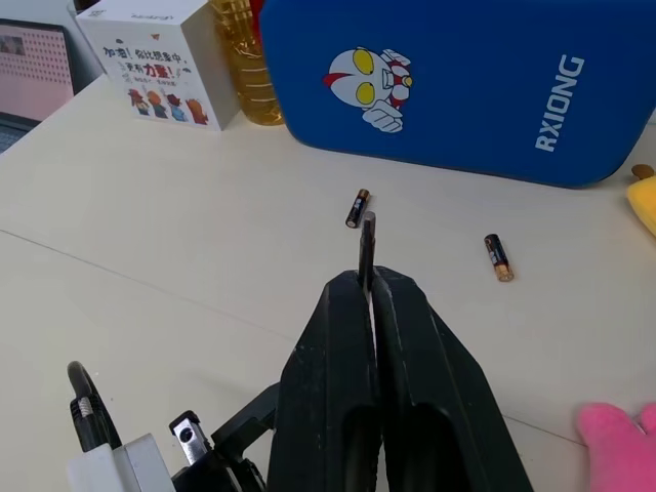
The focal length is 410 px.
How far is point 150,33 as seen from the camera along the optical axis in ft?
1.688

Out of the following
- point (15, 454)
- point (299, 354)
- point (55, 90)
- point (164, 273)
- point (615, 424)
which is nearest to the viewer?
point (299, 354)

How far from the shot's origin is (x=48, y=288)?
1.522ft

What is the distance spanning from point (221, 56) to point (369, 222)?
0.546 metres

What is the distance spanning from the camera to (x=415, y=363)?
0.209ft

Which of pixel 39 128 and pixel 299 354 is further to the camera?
pixel 39 128

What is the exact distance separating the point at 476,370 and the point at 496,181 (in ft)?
1.476

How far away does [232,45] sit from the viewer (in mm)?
511

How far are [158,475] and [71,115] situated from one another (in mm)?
731

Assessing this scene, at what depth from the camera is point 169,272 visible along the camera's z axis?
17.85 inches

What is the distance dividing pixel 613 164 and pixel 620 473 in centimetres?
28.7

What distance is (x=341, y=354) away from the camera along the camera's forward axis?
0.214 ft

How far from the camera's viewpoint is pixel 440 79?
0.401 m

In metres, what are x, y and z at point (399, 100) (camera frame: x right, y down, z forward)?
(0.082, -0.156, 0.436)

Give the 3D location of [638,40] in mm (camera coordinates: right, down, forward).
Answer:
(245, -160, 314)

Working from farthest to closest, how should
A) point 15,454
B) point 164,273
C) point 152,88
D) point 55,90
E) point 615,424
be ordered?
point 55,90 → point 152,88 → point 164,273 → point 15,454 → point 615,424

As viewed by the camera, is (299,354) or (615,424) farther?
(615,424)

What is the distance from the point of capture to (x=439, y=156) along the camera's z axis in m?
0.474

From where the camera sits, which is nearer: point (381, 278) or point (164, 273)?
point (381, 278)

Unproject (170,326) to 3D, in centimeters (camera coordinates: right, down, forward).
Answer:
(-15.4, 8.2, 41.1)

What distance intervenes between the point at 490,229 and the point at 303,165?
0.791ft

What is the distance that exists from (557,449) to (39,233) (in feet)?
1.999

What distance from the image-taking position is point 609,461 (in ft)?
0.886
